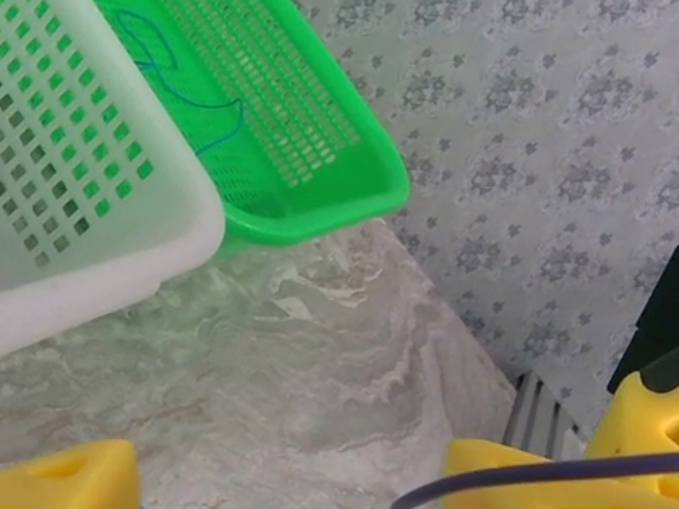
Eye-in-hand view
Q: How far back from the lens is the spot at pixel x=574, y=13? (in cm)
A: Maybe 60.8 cm.
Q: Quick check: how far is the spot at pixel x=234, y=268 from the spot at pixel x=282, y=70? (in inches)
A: 7.1 in
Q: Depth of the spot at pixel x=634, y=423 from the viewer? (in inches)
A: 4.1 in from the camera.
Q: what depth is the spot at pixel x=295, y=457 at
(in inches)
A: Around 14.6 in.
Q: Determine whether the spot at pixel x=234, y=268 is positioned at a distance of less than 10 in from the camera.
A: no
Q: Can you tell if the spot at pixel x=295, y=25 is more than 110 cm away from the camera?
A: no
